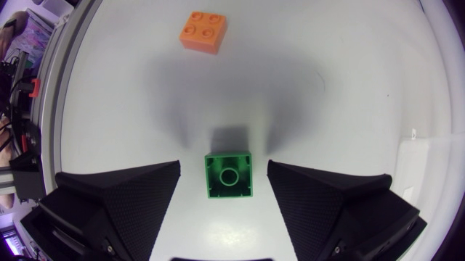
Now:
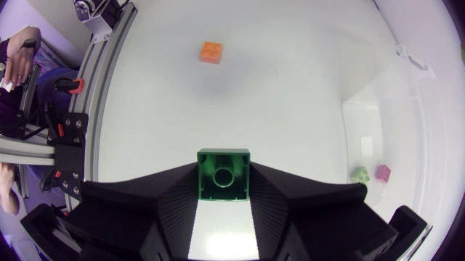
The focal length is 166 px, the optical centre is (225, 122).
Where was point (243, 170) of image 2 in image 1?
on the gripper
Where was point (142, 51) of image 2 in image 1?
[106, 32]
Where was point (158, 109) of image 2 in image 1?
[113, 133]
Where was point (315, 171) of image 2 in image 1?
hidden
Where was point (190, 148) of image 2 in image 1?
hidden
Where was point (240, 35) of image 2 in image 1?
[262, 5]
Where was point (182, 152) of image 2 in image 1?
hidden
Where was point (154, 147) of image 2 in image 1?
hidden
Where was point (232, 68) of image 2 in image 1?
[243, 64]
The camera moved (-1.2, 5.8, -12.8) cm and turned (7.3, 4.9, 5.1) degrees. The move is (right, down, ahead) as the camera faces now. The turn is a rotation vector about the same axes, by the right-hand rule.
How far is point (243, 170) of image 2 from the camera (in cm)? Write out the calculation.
Same point in image 1: it moves with the camera, so can't triangulate
Depth ≈ 9.7 cm
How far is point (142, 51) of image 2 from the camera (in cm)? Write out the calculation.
Same point in image 1: (106, 32)
Lens distortion: too large to triangulate
Depth ≈ 27.5 cm
